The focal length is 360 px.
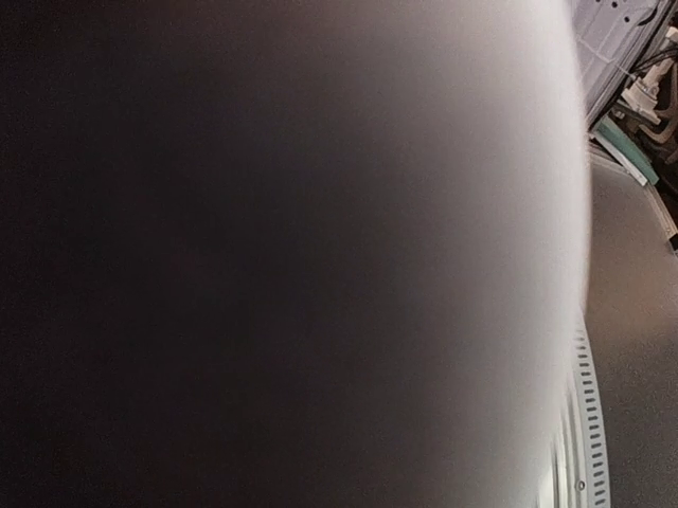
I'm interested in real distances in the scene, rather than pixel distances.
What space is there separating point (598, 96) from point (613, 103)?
0.034m

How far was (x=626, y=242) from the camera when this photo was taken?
483 mm

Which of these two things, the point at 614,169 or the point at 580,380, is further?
the point at 614,169

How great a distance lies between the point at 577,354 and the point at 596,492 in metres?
0.167

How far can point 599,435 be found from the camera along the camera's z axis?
11.57 inches

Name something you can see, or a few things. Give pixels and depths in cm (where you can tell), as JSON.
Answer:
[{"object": "files", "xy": [350, 255]}, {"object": "slotted metal rail", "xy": [583, 424], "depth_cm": 30.1}]

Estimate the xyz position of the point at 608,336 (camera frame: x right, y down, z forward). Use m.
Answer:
(0.357, 0.114, 0.371)

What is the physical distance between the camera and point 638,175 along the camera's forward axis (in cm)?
62.2

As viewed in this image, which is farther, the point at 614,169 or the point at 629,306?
the point at 614,169

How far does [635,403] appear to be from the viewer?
320 mm

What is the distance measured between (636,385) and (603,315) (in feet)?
0.357

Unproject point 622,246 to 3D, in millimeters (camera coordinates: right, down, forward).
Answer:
(481, -5, 475)

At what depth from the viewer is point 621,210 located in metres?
0.532

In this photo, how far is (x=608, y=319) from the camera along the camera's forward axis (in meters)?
0.386

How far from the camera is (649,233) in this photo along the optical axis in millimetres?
517

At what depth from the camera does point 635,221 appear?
0.524m

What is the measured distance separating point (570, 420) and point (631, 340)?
0.182 metres
